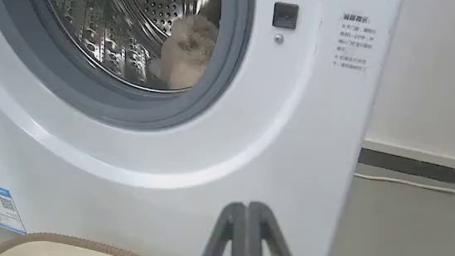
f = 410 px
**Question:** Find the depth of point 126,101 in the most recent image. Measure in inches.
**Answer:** About 22.1 inches.

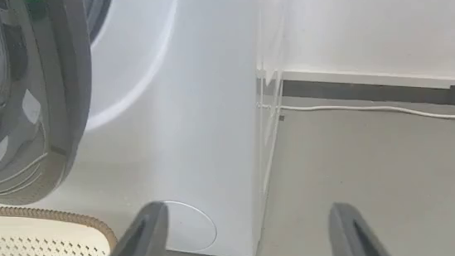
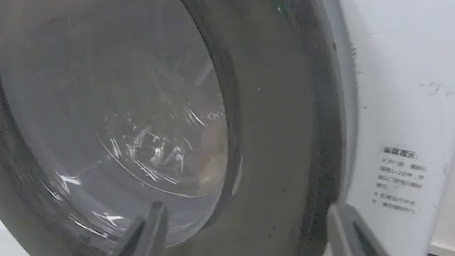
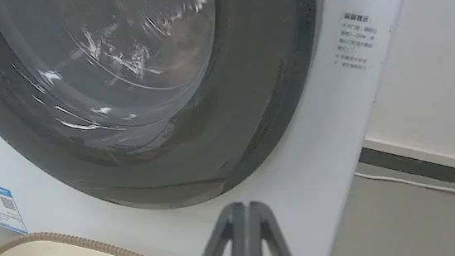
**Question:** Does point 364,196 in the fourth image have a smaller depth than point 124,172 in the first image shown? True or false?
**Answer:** False.

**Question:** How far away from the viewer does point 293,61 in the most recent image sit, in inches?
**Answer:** About 13.2 inches.

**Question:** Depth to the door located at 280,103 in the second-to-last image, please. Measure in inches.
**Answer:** About 10.0 inches.

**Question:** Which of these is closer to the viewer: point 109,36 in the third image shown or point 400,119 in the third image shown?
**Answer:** Point 400,119 in the third image shown.

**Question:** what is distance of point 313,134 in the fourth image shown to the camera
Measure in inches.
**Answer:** About 16.5 inches.

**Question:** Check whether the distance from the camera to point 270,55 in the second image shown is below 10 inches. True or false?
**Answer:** False.

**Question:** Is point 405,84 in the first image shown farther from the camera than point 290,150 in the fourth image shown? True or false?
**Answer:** True.

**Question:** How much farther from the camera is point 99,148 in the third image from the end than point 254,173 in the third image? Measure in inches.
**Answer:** 9.4 inches.

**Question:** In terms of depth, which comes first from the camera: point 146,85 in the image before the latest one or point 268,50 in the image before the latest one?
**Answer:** Point 268,50 in the image before the latest one.

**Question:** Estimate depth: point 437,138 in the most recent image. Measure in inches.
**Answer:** About 36.6 inches.

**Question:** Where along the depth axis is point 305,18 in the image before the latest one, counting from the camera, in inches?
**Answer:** About 9.1 inches.

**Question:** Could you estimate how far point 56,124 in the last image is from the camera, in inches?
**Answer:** About 20.3 inches.

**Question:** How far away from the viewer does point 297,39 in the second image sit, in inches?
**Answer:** About 38.0 inches.

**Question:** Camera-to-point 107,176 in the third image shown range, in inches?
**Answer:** About 19.1 inches.

